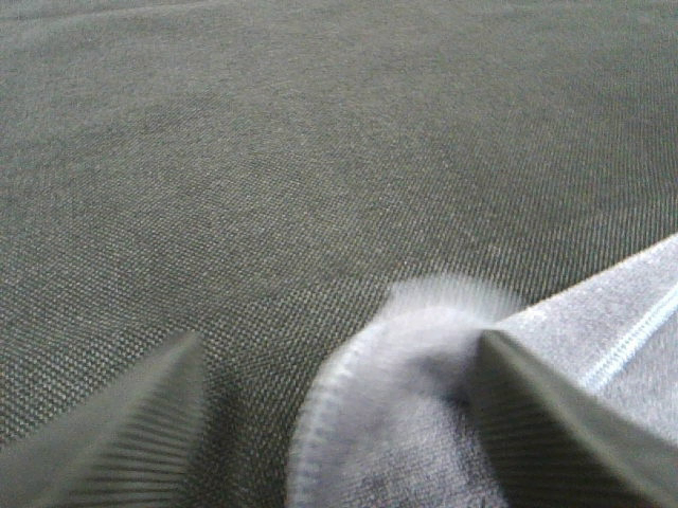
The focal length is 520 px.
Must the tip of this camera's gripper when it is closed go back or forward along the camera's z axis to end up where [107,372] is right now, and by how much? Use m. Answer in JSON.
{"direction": "forward", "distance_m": 0.038}

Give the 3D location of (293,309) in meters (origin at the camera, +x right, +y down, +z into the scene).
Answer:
(-0.014, 0.026, 0.170)

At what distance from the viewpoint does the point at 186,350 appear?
0.105 meters

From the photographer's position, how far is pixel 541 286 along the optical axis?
16.9cm

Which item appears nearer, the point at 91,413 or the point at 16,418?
the point at 91,413

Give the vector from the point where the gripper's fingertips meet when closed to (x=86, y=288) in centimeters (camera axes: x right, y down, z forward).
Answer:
(-8.2, -1.3, 5.3)

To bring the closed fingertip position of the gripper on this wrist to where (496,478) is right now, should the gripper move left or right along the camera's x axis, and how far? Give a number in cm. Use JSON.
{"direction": "right", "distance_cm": 3.2}

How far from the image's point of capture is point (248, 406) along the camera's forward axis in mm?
154

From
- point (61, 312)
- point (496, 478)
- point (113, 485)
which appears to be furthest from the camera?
point (61, 312)

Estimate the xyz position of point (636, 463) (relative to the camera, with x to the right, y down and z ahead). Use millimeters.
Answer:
(39, 30, 69)

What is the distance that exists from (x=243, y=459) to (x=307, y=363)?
0.033 m

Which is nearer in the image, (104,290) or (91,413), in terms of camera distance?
(91,413)

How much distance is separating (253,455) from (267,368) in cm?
2.6

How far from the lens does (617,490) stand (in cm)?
6.4

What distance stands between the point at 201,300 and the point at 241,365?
0.027 meters

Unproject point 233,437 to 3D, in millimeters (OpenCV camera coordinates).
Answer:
(-29, 58, 147)

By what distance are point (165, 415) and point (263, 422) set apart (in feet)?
0.199

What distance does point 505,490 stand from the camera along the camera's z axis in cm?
10.2

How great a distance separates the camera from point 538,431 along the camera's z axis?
3.44 inches

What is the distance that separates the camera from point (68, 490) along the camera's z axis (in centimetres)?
6.2

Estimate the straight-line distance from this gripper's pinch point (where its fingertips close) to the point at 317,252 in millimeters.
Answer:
61

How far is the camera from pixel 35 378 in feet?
0.505

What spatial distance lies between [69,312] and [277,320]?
0.216 feet

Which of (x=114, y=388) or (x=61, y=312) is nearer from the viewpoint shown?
(x=114, y=388)

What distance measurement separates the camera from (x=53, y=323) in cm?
16.5

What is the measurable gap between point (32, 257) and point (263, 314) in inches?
3.08

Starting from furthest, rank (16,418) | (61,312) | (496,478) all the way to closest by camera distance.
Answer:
1. (61,312)
2. (16,418)
3. (496,478)
